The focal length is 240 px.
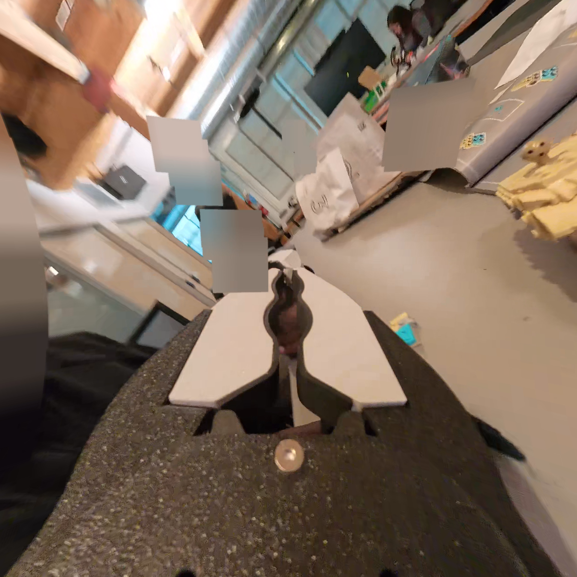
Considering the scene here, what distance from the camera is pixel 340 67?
179.04 inches

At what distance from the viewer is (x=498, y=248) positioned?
0.168 meters

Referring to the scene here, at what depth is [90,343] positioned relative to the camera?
333mm

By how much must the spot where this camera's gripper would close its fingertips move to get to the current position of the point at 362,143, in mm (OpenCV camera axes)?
(120, -223, 245)

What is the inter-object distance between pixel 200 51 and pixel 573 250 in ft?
16.857

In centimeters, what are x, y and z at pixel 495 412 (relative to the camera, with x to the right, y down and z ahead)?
(9.7, 5.8, 11.4)

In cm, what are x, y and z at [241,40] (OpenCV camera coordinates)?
(-73.5, -385.2, 375.9)

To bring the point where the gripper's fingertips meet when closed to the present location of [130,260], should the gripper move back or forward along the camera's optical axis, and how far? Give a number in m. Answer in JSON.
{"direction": "forward", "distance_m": 2.878}

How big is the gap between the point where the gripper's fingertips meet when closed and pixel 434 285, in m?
0.127

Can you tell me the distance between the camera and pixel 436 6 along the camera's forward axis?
312.2cm

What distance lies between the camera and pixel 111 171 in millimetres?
3684

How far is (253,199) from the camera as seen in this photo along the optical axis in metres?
3.120

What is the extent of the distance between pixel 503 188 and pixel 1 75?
12.587 ft

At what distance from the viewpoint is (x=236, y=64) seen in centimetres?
409.6

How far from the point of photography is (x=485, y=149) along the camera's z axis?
0.682ft

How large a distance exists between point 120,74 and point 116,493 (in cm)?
385.0

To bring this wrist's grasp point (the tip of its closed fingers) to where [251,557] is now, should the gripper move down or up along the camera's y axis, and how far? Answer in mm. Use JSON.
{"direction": "down", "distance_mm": 52}

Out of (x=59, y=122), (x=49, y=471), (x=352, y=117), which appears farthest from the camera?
(x=59, y=122)

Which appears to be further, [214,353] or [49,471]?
[49,471]

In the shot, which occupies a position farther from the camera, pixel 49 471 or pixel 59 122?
pixel 59 122

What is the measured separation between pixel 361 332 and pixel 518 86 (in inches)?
11.01

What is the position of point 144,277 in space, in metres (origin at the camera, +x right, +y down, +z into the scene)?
(-1.754, -0.133, 2.941)

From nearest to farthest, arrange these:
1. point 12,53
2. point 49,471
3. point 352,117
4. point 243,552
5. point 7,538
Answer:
1. point 243,552
2. point 7,538
3. point 49,471
4. point 352,117
5. point 12,53

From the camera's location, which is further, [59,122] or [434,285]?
[59,122]

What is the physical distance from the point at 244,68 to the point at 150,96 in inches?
65.08

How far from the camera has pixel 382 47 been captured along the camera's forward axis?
184.38 inches

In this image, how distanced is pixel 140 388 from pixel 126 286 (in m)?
3.080
